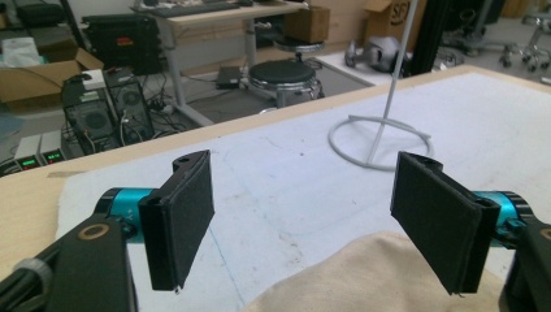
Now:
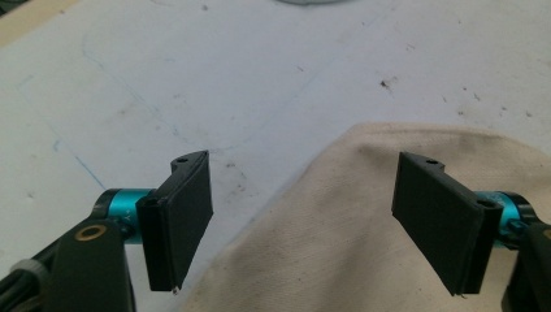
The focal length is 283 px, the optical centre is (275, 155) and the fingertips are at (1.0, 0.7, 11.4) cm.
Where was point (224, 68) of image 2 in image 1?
[304, 189]
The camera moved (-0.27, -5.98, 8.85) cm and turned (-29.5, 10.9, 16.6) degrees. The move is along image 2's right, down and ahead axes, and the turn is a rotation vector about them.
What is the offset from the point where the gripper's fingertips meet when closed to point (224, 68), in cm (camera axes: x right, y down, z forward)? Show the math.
In image 1: (304, 189)
Lens distortion: small
With the camera's turn undone = (304, 189) rotated by (29.5, -10.9, -16.6) degrees = (236, 36)
Parallax in y = 36 - 68 = -32 px
Pixels from centre = 36 - 155 = -119 px
Depth = (focal length · move down - pixels from centre · move ahead) / parallax = (283 · (-5.98) - (-119) · 8.85) / (-32) = (-1692.34 - (-1053.15)) / (-32) = -639.19 / (-32) = 20.0 cm
Right of the camera = (x - centre x) · depth / focal length = (224 - 275) · 20.0 / 283 = -3.6 cm
Down from the camera = (y - centre y) · depth / focal length = (68 - 155) · 20.0 / 283 = -6.1 cm
Offset = (right, down, depth) - fingertips = (-3.6, -6.1, 20.0) - (1.0, 0.7, 11.4) = (-4.6, -6.8, 8.6) cm
Between the fingers? no
